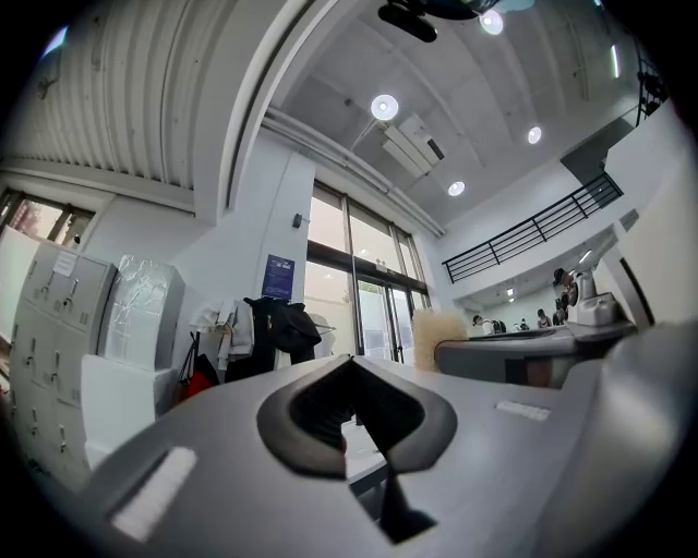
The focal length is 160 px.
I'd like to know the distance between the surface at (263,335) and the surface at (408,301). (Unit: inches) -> Around 128.5 inches.
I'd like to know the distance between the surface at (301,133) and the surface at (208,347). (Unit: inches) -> Around 144.1 inches.
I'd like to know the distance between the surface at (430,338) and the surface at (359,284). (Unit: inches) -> Around 108.1 inches.
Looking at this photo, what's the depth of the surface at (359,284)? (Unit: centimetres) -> 287.0 centimetres.
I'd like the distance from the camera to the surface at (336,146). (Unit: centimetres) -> The surface at (336,146) sits about 284.6 centimetres away.
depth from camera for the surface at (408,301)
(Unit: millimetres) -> It's 3612 millimetres away.
